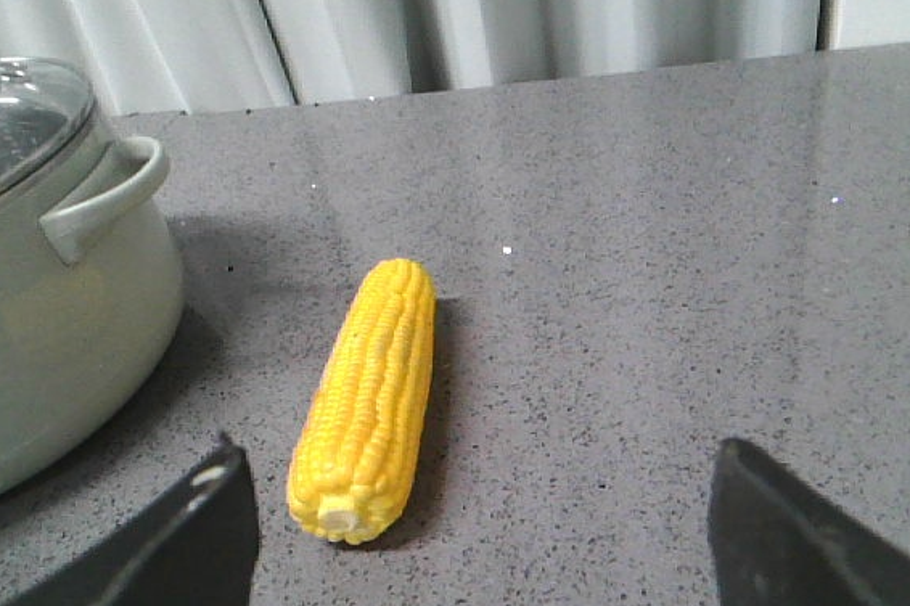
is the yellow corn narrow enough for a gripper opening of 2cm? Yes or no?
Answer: No
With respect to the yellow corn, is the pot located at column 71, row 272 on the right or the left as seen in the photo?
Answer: Left
